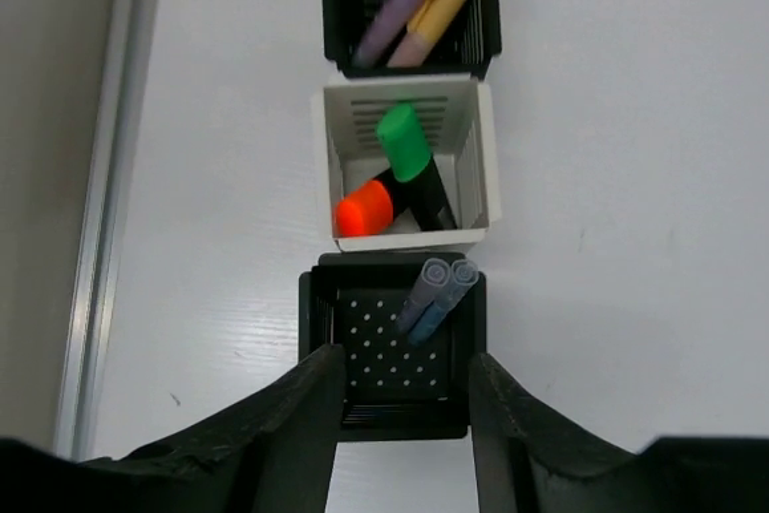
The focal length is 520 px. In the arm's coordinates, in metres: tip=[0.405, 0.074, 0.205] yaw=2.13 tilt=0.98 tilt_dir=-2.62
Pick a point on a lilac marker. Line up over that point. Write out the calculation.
Lilac marker: pixel (391, 19)
Going straight down, the gripper lands at: (398, 356)
Offset right in the picture: about -0.007 m
Offset up in the picture: about 0.192 m
Picture right, in the arm's axes = (cos(yaw), sin(yaw)) = (cos(2.13), sin(2.13)) = (-0.531, 0.848)
Picture up, in the arm's axes = (-sin(yaw), cos(yaw)) = (-0.848, -0.531)
Move = offset right * picture right + offset up * picture up = -0.007 * (-0.531, 0.848) + 0.192 * (-0.848, -0.531) = (-0.159, -0.108) m
New position = tip + move = (0.405, 0.074) + (-0.159, -0.108) = (0.246, -0.034) m
Distance to move = sqrt((-0.159)^2 + (-0.108)^2) = 0.192 m
Lined up to begin with (within 0.02 m)? 0.192 >= 0.02, so no
